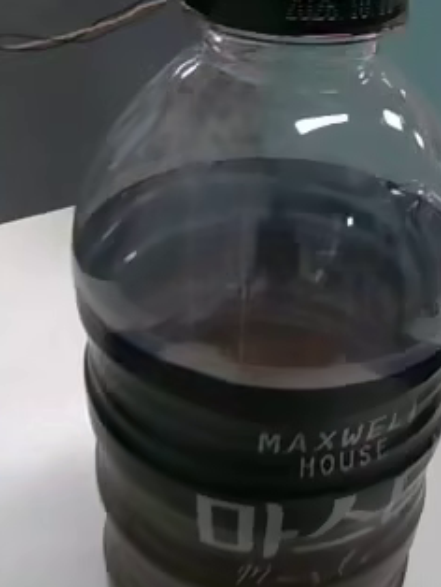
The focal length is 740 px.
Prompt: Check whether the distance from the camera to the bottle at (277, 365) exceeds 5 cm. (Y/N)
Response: Y

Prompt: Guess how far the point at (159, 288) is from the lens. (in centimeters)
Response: Roughly 10.1 cm.

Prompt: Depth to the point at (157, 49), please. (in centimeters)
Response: 295.3 cm from the camera.

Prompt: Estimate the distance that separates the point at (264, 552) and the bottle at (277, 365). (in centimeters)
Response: It comes to 3.8 cm.

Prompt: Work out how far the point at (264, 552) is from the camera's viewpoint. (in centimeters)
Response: It's about 12.1 cm away.

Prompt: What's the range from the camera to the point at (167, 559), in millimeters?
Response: Approximately 132 mm.

